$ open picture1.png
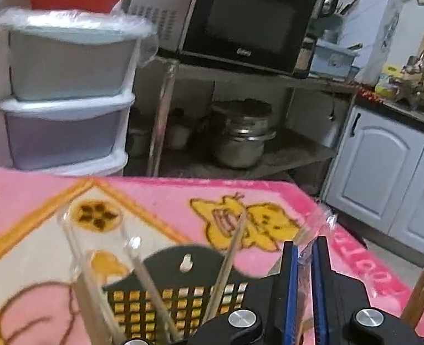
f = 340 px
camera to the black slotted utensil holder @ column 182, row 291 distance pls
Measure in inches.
The distance from the camera to the black slotted utensil holder @ column 182, row 291 is 11.7 in.

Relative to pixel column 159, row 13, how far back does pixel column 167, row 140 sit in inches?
The offset in depth of pixel column 167, row 140 relative to pixel column 159, row 13 is 13.2 in.

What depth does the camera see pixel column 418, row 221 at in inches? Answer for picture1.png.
Pixel column 418, row 221 is at a depth of 58.9 in.

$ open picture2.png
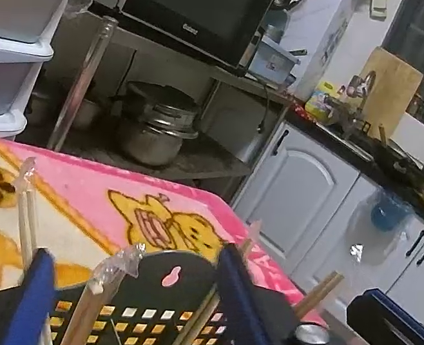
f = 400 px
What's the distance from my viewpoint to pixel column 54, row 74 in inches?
The z-distance from the camera to pixel column 54, row 74 is 43.9 in.

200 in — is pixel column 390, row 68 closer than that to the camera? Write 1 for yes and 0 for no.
1

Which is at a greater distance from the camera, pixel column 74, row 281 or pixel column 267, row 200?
Measured from the camera, the farther of pixel column 74, row 281 and pixel column 267, row 200 is pixel column 267, row 200.

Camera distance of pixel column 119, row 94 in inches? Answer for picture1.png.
Pixel column 119, row 94 is at a depth of 30.7 in.

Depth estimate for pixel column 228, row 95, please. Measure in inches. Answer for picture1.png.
From the lens, pixel column 228, row 95 is about 59.9 in away.

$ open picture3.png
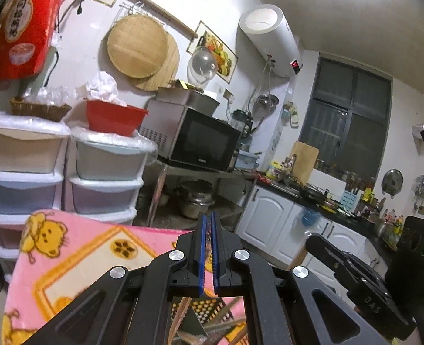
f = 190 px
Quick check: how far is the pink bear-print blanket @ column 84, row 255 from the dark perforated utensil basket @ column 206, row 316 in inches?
Measured point to point, the pink bear-print blanket @ column 84, row 255 and the dark perforated utensil basket @ column 206, row 316 are 14.2 in apart.

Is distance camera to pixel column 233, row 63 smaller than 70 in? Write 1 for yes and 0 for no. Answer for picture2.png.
1

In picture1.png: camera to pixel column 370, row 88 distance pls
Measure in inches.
The distance from the camera to pixel column 370, row 88 comes out to 76.6 in.

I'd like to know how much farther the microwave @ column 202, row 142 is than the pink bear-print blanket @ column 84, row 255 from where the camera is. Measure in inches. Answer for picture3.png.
The microwave @ column 202, row 142 is more remote from the camera than the pink bear-print blanket @ column 84, row 255 by 21.1 in.

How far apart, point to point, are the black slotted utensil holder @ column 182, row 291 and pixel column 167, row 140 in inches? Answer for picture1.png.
The straight-line distance between the black slotted utensil holder @ column 182, row 291 and pixel column 167, row 140 is 36.8 in.

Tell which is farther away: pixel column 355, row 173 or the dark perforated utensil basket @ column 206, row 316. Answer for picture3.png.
Of pixel column 355, row 173 and the dark perforated utensil basket @ column 206, row 316, the one farther from the camera is pixel column 355, row 173.

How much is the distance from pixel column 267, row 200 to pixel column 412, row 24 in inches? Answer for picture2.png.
The distance from pixel column 267, row 200 to pixel column 412, row 24 is 57.7 in.

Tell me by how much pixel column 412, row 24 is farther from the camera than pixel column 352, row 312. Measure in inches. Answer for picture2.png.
Along the optical axis, pixel column 412, row 24 is offset behind pixel column 352, row 312 by 76.5 in.

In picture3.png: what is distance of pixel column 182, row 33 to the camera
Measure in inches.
Along the camera's viewing axis, pixel column 182, row 33 is 38.0 in out.

